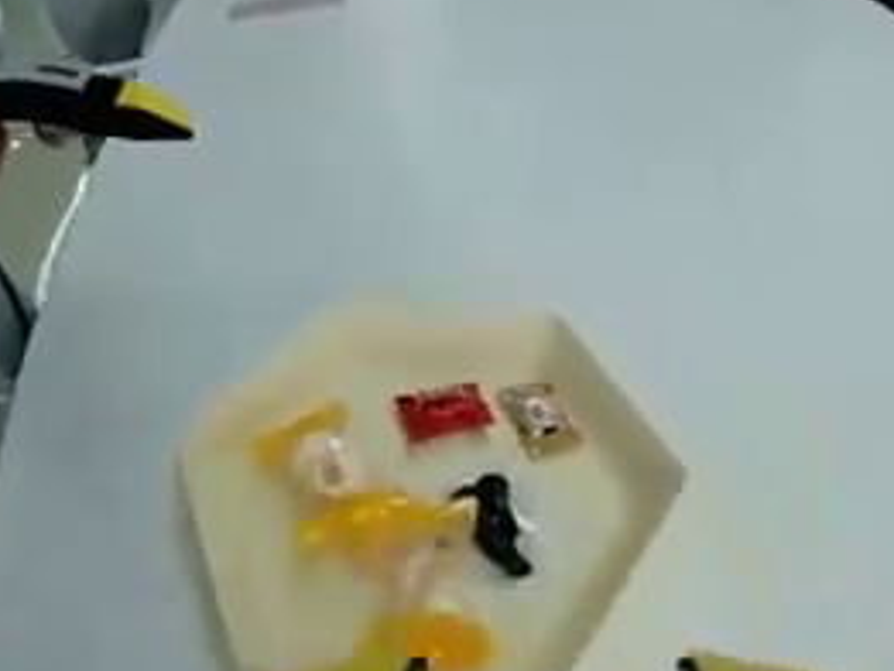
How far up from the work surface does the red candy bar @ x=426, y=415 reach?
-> 0.019 metres.
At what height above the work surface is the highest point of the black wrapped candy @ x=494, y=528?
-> 0.016 metres.
